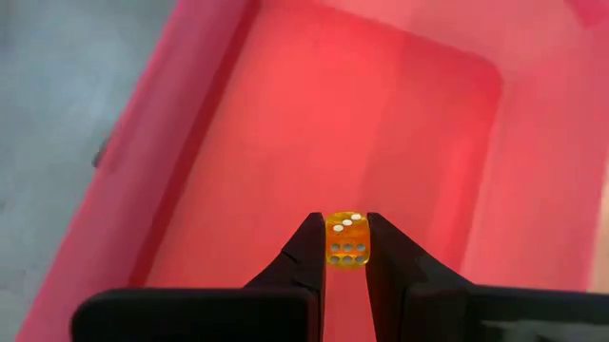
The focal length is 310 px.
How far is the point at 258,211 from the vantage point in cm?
18.5

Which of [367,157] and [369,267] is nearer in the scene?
[369,267]

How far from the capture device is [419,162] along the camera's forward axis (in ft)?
0.64

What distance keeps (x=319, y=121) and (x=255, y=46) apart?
0.07 meters

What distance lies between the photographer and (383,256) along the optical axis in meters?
0.07

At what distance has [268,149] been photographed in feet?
0.63

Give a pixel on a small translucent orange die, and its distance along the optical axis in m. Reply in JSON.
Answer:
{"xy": [346, 238], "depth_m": 0.100}

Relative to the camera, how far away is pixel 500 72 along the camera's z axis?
8.26 inches

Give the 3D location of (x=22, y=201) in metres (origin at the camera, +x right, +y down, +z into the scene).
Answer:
(-0.167, 0.016, 0.179)

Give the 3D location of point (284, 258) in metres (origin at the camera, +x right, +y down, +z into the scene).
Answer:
(-0.005, 0.020, 0.072)

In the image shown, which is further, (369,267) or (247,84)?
(247,84)

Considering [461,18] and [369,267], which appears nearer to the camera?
[369,267]

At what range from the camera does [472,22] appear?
0.20 meters

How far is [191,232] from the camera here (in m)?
0.18

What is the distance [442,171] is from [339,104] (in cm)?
7.9

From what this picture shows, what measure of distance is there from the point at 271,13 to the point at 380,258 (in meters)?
0.20

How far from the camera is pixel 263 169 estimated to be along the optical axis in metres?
0.19
